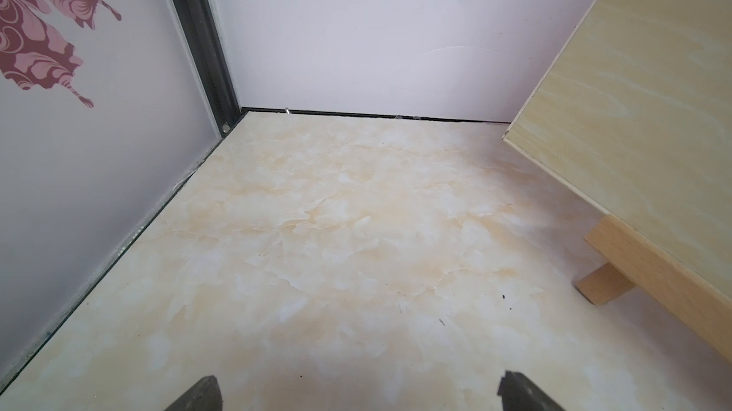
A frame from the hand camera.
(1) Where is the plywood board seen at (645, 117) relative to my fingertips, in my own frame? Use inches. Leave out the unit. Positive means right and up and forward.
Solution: (6.9, 2.6, 4.9)
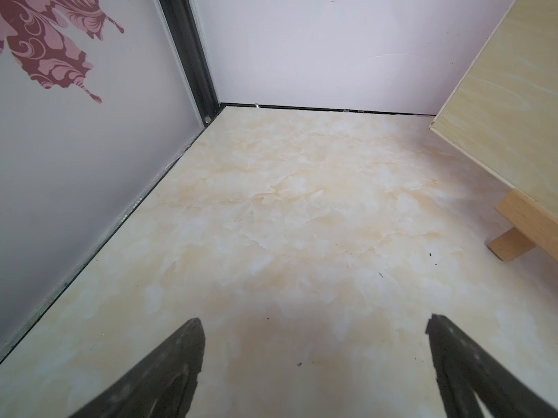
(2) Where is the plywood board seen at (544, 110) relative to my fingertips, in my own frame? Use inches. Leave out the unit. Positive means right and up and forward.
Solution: (6.9, 2.6, 4.9)
